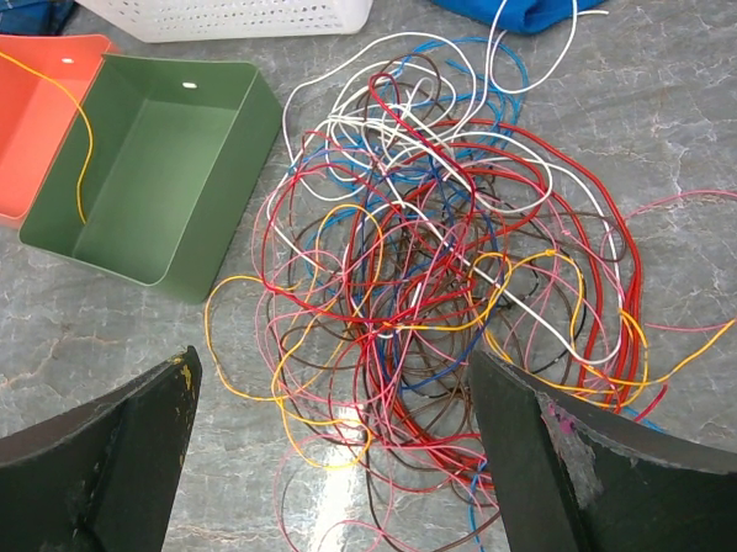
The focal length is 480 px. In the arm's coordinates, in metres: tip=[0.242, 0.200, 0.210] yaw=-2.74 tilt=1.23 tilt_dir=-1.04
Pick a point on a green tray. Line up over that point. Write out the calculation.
Green tray: at (185, 129)
Going straight down, the gripper lands at: (437, 420)
Error right in the image: about -0.227 m
Error up in the image: about 0.292 m
Image right, in the arm's axes = (cos(yaw), sin(yaw)) = (cos(-2.74), sin(-2.74)) = (-0.920, -0.391)
Image up, in the arm's axes = (-sin(yaw), cos(yaw)) = (0.391, -0.920)
Move = error right * image right + error up * image up = -0.227 * (-0.920, -0.391) + 0.292 * (0.391, -0.920) = (0.323, -0.180) m
New position = tip + move = (0.242, 0.200) + (0.323, -0.180) = (0.565, 0.020) m
Distance to move = sqrt(0.323^2 + (-0.180)^2) = 0.370 m
Lined up already (within 0.02 m)? 0.370 >= 0.02, so no
